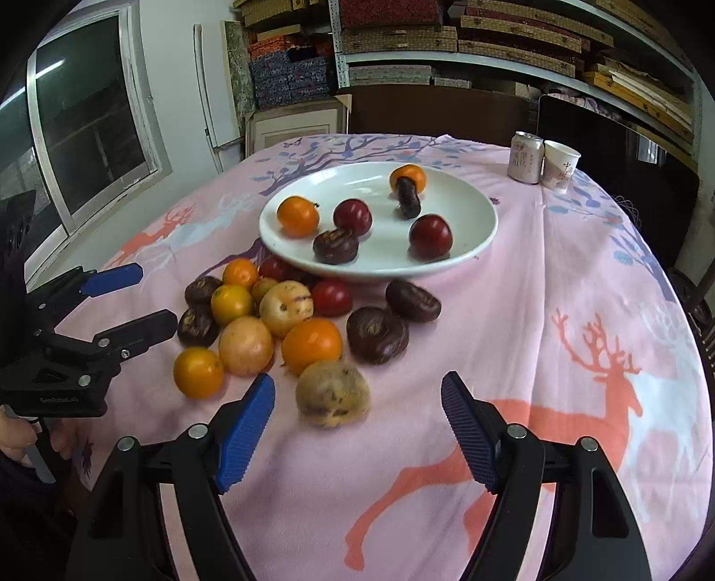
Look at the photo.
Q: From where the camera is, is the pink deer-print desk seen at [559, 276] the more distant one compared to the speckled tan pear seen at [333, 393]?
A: Yes.
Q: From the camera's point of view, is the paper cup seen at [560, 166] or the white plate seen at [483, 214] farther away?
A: The paper cup.
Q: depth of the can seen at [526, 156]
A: Approx. 36.1 cm.
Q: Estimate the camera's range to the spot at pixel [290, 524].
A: Approx. 10.6 cm.
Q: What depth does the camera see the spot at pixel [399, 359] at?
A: Approx. 18.4 cm.
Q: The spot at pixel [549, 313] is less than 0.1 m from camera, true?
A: No.
